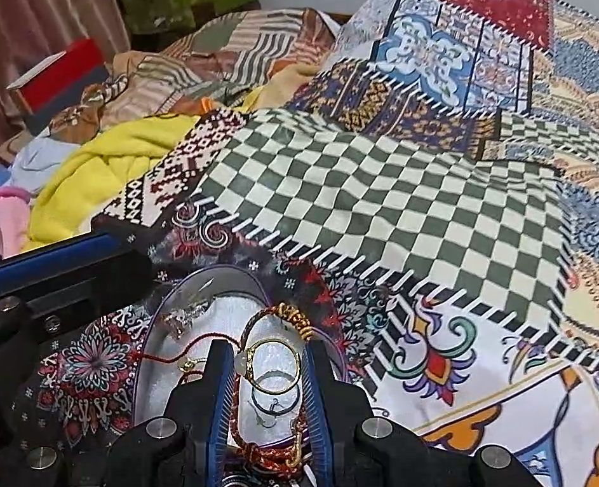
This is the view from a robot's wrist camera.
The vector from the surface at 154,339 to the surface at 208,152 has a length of 193 mm.
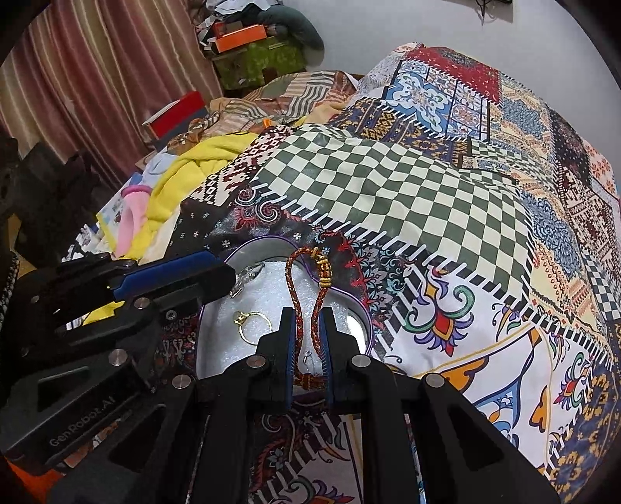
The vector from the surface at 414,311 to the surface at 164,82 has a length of 1768 mm.
